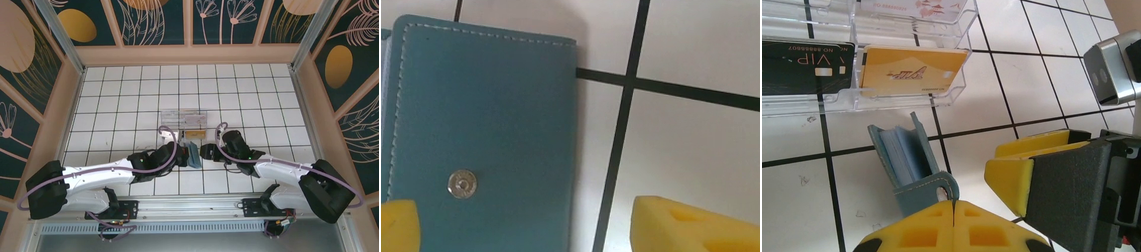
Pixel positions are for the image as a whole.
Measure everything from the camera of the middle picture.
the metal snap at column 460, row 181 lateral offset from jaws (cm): 2 left
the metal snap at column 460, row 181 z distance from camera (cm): 12
